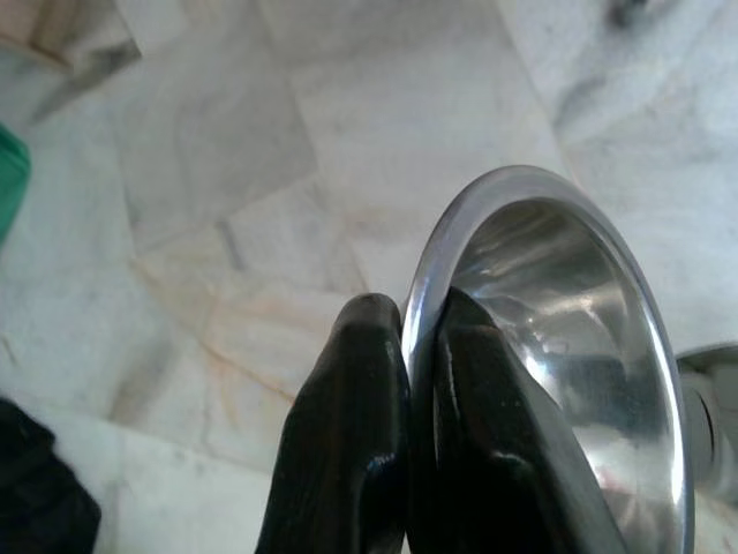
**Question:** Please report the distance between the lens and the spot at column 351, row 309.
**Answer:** 8.4cm.

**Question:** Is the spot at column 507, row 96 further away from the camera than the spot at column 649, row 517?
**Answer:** Yes.

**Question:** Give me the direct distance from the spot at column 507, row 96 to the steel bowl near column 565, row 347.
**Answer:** 61.1cm.

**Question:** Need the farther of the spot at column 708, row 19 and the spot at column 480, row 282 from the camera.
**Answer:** The spot at column 708, row 19.

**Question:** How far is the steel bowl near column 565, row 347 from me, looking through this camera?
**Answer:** 15.3cm.

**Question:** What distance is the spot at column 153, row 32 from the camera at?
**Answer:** 86.0cm.

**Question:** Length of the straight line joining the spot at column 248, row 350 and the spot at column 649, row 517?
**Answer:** 75.1cm.

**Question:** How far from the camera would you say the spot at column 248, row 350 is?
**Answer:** 82.3cm.

